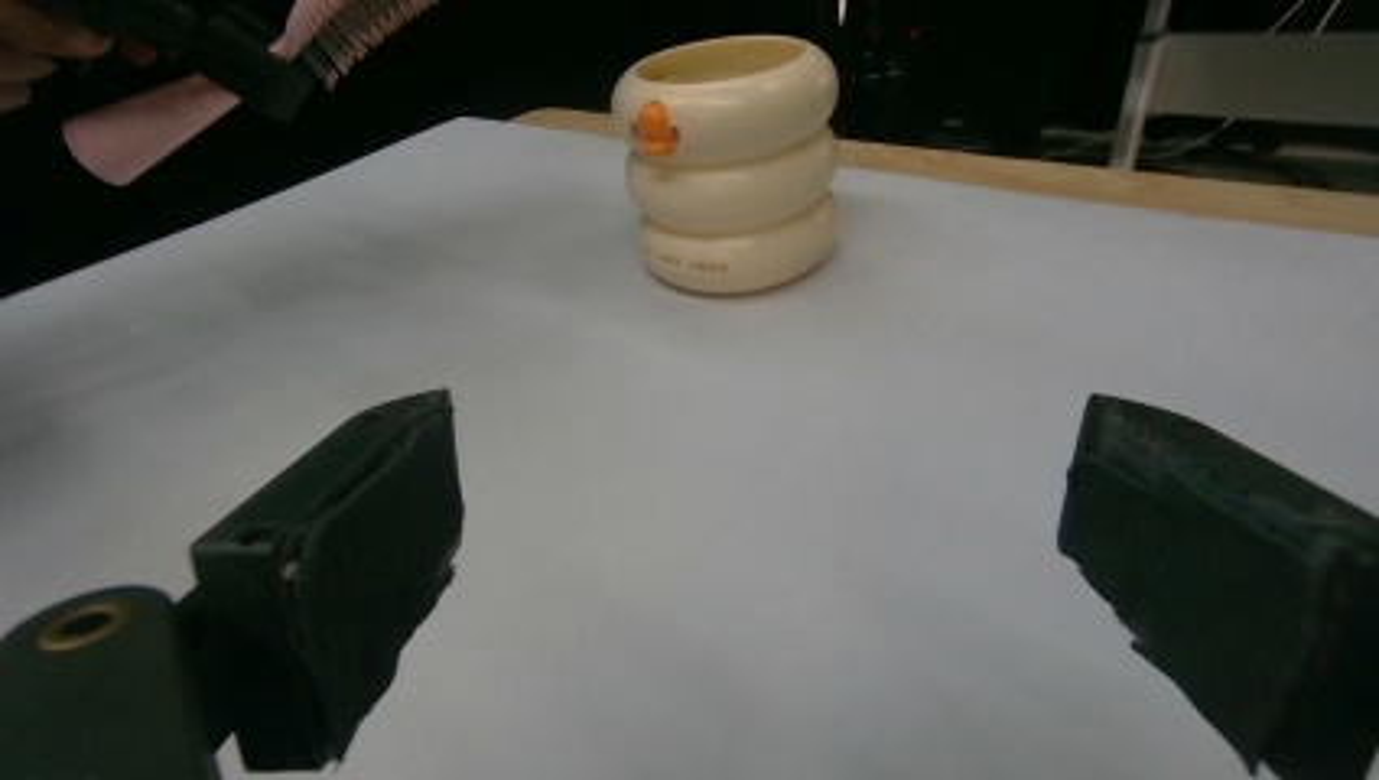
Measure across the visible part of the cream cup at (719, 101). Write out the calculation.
True size ≈ 9.6 cm
Endpoints: (613, 113), (836, 88)
Apparent size = √((836 − 613)² + (113 − 88)²) = 224 px
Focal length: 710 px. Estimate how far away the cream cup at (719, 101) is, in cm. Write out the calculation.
Distance = focal length × true size ÷ apparent size = 710 × 9.6 ÷ 224 = 30.4 cm
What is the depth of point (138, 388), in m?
0.35
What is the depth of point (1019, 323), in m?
0.29
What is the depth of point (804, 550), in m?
0.22
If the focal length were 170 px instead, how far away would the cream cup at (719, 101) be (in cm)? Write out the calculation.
Distance = focal length × true size ÷ apparent size = 170 × 9.6 ÷ 224 = 7.3 cm
